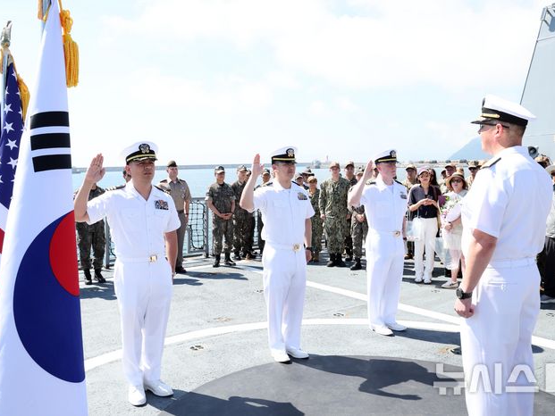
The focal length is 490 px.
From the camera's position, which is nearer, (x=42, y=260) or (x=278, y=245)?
(x=42, y=260)

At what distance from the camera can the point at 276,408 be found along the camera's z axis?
367 centimetres

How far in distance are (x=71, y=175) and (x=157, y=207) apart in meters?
1.79

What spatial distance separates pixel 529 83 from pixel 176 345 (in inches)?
399

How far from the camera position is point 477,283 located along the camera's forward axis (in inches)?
108

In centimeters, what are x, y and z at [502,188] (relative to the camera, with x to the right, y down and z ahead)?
(122, -10, 266)

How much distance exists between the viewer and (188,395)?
12.8ft

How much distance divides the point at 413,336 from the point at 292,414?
88.5 inches

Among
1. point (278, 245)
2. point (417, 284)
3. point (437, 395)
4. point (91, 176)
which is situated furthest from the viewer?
point (417, 284)

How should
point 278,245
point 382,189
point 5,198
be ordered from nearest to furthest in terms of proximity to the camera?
point 5,198 < point 278,245 < point 382,189

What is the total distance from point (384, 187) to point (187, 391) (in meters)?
3.08

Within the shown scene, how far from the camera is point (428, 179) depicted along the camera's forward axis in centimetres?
826

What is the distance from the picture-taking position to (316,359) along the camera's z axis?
4.70 m

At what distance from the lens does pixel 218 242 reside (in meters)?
9.49

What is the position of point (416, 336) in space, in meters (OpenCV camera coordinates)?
(1.51, 1.40, 5.32)

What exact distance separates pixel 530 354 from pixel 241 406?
2041mm

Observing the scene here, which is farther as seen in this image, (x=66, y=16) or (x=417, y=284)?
(x=417, y=284)

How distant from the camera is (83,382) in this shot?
2214 millimetres

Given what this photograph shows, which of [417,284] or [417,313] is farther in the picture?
[417,284]

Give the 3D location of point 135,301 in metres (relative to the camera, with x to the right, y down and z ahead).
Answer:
(-1.10, 0.73, 3.77)

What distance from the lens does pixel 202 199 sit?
427 inches

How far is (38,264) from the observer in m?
2.10

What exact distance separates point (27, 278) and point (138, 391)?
6.78 feet
